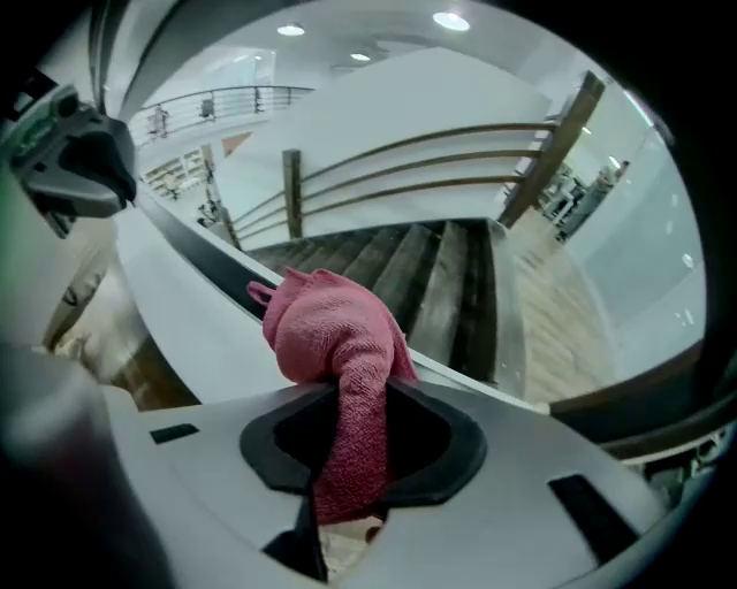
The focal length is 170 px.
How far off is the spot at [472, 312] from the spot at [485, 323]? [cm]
Somewhere around 13.9 cm.
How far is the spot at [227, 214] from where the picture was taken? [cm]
I'd estimate 301.0 cm.
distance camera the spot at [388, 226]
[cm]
159.9 cm from the camera.
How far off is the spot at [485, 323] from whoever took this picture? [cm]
Around 61.9 cm.
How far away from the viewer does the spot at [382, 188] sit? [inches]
It's roughly 56.8 in from the lens.
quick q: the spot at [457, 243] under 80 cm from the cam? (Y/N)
N
